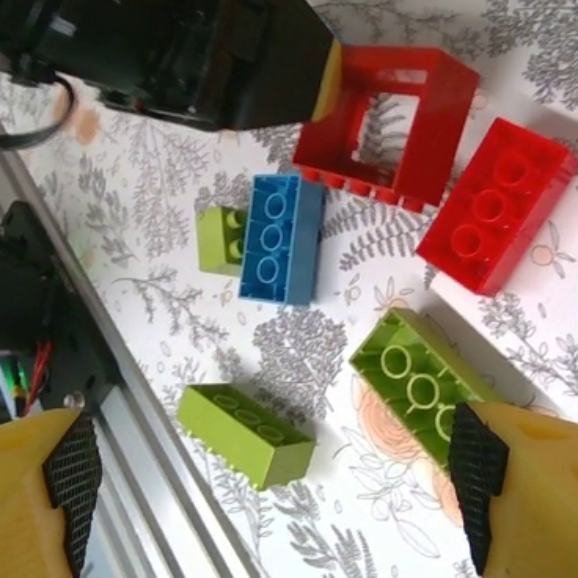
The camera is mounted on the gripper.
Q: Quick one: is the blue lego at (285, 212) under 20 mm wide? Answer yes or no.
A: no
Q: how long is the blue lego at (285, 212)
I need it in millimetres. No need to be exact. Tell me briefly.
A: Tip to tip, the blue lego at (285, 212) measures about 62 mm.
Q: In this picture, how far from the camera is the blue lego at (285, 212), in millimetres? No need to be exact. Tell me briefly.
A: In this image, the depth of the blue lego at (285, 212) is roughly 301 mm.
Q: How long is the green brick at (259, 445) at its longest point, in millimetres? No need to be exact. Tell me briefly.
A: The length of the green brick at (259, 445) is about 69 mm.
